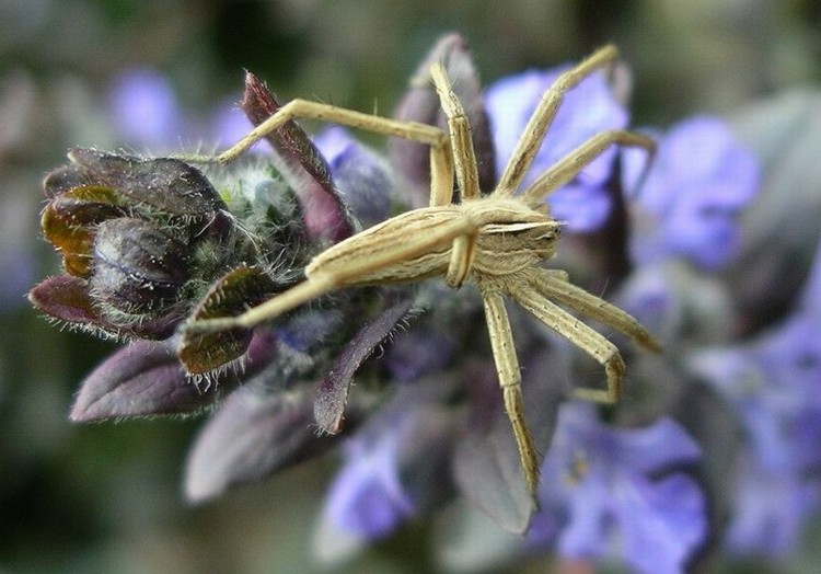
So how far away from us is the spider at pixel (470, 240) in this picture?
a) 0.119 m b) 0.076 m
b) 0.076 m
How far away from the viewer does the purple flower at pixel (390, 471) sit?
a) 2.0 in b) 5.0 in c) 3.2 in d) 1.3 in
c) 3.2 in
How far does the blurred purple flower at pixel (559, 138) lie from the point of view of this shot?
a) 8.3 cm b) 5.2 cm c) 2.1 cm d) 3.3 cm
a) 8.3 cm
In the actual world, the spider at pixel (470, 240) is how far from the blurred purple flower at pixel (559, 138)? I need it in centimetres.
1.1 cm.
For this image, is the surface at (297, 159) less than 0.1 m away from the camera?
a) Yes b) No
a) Yes
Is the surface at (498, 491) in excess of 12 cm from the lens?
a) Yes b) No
b) No
